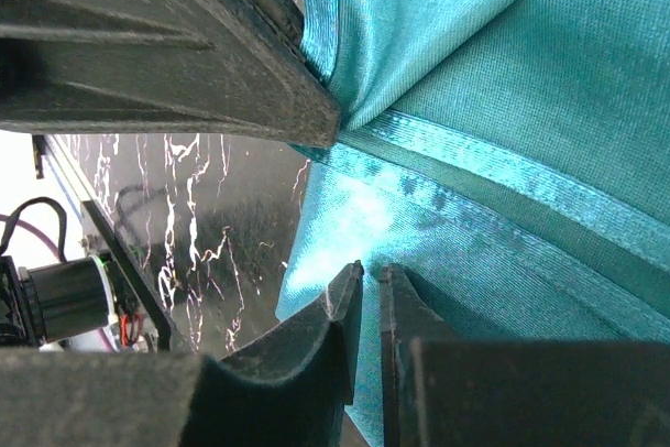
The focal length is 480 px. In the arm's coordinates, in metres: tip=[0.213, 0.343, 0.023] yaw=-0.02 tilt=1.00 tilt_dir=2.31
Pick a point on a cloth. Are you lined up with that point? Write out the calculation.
Cloth: at (592, 162)
Where the gripper would land if lowered vertically: (371, 273)
Error right in the picture ~ 0.065 m
Error up in the picture ~ 0.039 m
Picture right, in the arm's axes = (cos(yaw), sin(yaw)) = (cos(-0.02), sin(-0.02)) = (1.000, -0.020)
Picture up, in the arm's axes = (-sin(yaw), cos(yaw)) = (0.020, 1.000)
Move = error right * picture right + error up * picture up = 0.065 * (1.000, -0.020) + 0.039 * (0.020, 1.000) = (0.066, 0.038) m
Target = tip + move = (0.213, 0.343) + (0.066, 0.038) = (0.279, 0.381) m
Distance to move = sqrt(0.066**2 + 0.038**2) = 0.076 m
Lined up (within 0.02 m)? 0.076 >= 0.02, so no
